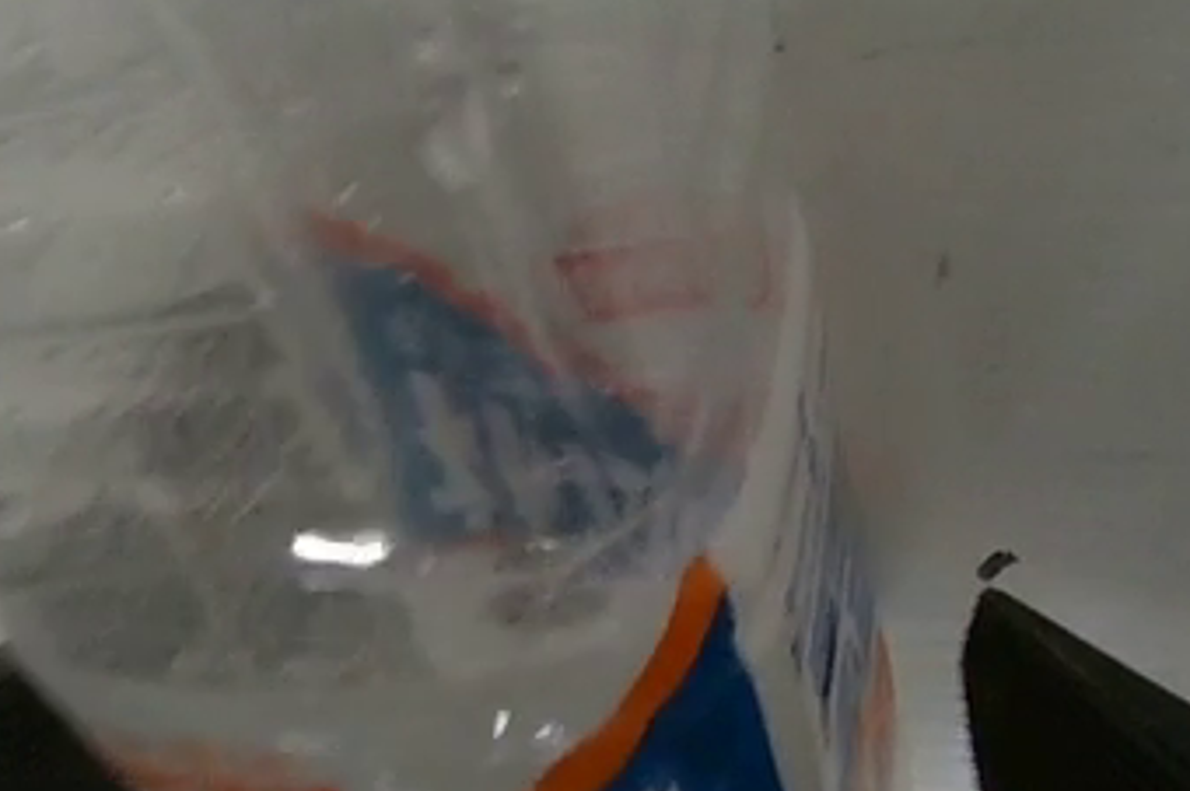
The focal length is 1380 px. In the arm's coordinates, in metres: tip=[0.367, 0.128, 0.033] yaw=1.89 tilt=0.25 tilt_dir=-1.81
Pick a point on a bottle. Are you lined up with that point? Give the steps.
Bottle: at (187, 40)
Spot straight below the gripper: (562, 618)
Gap right in the image ≈ -0.040 m
Gap up in the image ≈ 0.053 m
Image right, in the arm's axes = (cos(yaw), sin(yaw)) = (cos(1.89), sin(1.89)) = (-0.314, 0.949)
Image up, in the arm's axes = (-sin(yaw), cos(yaw)) = (-0.949, -0.314)
Move = gap right × image right + gap up × image up = -0.040 × (-0.314, 0.949) + 0.053 × (-0.949, -0.314) = (-0.038, -0.055) m
Target = tip + move = (0.367, 0.128) + (-0.038, -0.055) = (0.329, 0.073) m
Distance to move = √((-0.038)² + (-0.055)²) = 0.067 m
Lined up (within 0.02 m)? 0.067 ≥ 0.02, so no
